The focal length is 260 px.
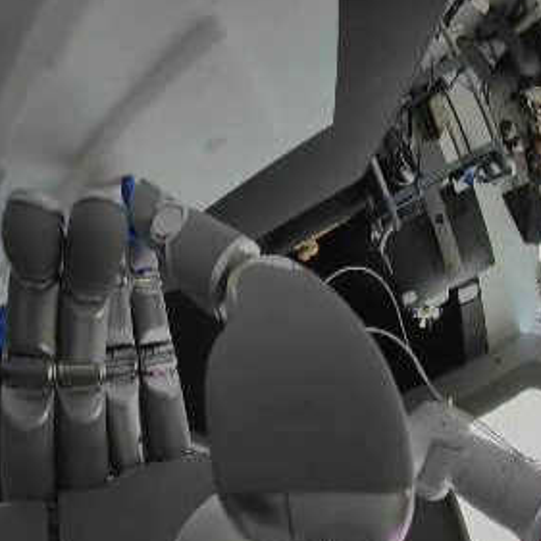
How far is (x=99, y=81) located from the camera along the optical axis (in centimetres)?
6.5

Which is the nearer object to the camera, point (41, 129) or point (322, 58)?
point (41, 129)

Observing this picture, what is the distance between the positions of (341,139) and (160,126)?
22.4 cm

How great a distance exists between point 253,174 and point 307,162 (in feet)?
0.285

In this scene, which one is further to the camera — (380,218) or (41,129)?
(380,218)

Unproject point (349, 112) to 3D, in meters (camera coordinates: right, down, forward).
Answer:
(0.074, -0.110, 0.218)

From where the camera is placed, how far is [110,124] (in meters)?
0.083

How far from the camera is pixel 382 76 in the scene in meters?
0.181

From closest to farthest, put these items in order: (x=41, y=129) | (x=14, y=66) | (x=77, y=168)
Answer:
(x=14, y=66), (x=41, y=129), (x=77, y=168)

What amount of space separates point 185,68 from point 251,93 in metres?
0.045

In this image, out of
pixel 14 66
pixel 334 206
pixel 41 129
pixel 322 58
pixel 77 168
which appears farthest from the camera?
pixel 334 206

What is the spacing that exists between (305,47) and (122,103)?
87mm

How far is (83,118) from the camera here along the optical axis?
72mm

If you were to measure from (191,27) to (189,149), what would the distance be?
0.067 meters

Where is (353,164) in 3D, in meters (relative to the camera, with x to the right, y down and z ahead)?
(0.141, -0.138, 0.420)

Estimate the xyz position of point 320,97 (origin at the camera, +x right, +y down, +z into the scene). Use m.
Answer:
(0.038, -0.092, 0.166)

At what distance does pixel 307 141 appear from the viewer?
23.1 centimetres

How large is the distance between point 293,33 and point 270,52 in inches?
0.49

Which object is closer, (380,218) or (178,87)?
(178,87)

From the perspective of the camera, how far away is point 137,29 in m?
0.060

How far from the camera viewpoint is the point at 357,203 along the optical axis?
1350mm

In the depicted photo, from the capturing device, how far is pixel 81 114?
0.231 ft

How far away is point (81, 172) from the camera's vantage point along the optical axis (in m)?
0.093
